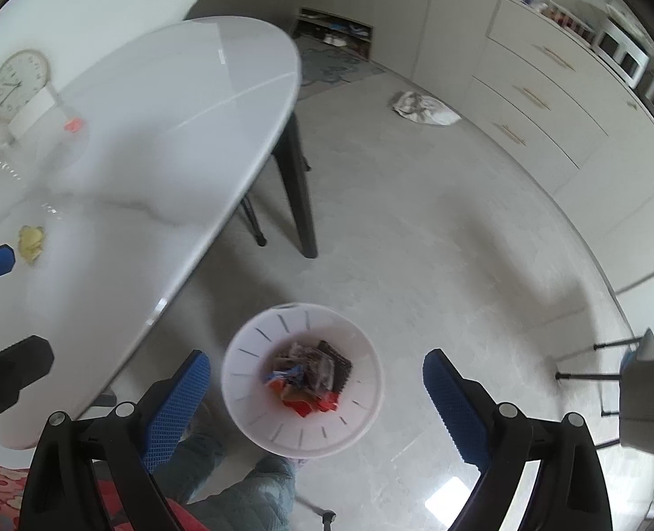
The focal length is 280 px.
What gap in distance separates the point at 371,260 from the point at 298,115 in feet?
3.046

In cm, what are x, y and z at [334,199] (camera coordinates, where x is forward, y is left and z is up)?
(115.0, -3.3, 27.9)

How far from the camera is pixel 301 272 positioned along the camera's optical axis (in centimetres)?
102.2

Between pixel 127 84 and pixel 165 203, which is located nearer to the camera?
pixel 165 203

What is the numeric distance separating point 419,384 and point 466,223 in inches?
28.98

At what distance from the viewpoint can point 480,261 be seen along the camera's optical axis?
107.1cm

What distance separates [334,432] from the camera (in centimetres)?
41.1

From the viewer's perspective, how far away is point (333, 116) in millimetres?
1375

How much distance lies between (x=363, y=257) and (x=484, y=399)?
99.1 centimetres

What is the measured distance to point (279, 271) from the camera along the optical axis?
1.020 metres

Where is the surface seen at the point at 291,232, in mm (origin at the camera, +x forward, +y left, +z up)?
(1084, 139, 130)

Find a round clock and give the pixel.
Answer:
(17, 85)

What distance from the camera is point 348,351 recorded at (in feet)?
1.700

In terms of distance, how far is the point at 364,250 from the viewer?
1065mm

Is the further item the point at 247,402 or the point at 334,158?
the point at 334,158

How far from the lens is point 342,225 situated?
1.104 m

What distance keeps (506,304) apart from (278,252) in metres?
0.983

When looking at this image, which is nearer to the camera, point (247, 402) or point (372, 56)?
point (247, 402)
